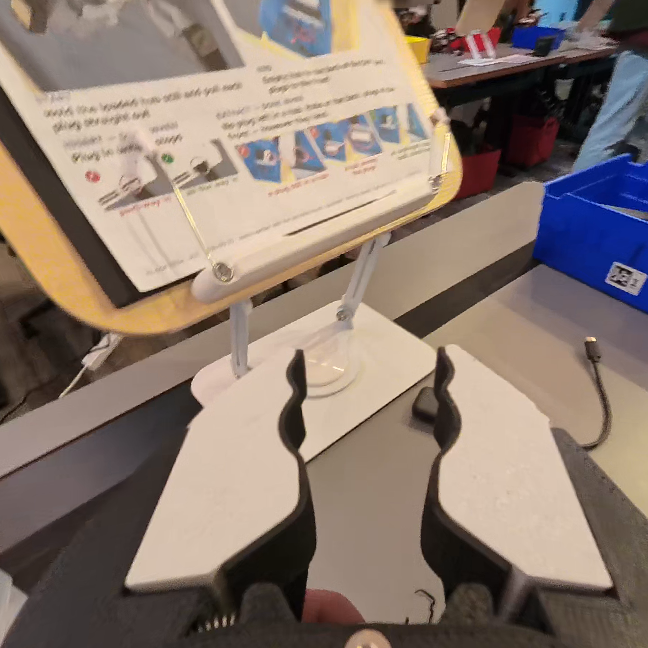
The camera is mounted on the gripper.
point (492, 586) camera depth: 5.5 cm.
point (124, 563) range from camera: 6.2 cm.
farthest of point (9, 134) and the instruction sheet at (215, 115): The instruction sheet at (215, 115).
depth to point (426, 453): 32.7 cm.
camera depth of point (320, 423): 36.0 cm.
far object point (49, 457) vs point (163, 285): Point (49, 457).
